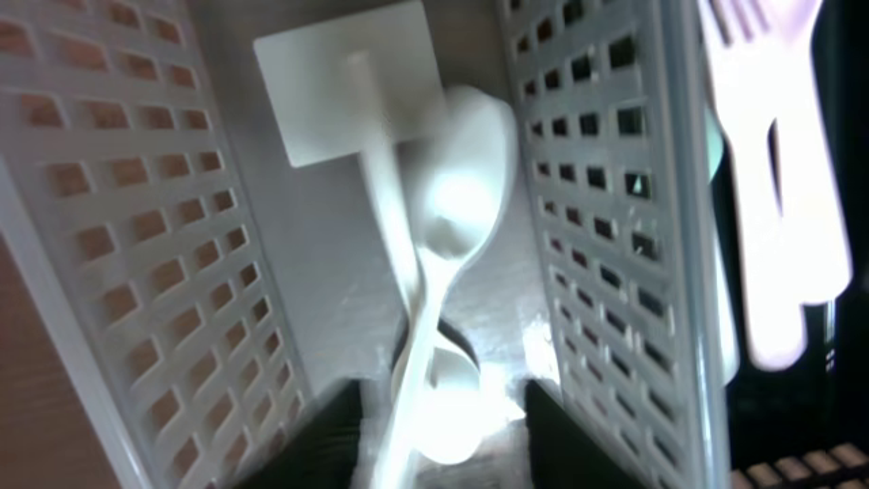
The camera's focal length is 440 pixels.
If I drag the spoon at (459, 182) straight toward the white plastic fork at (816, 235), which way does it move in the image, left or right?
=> right
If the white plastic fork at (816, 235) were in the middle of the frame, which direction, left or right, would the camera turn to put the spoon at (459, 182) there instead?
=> left
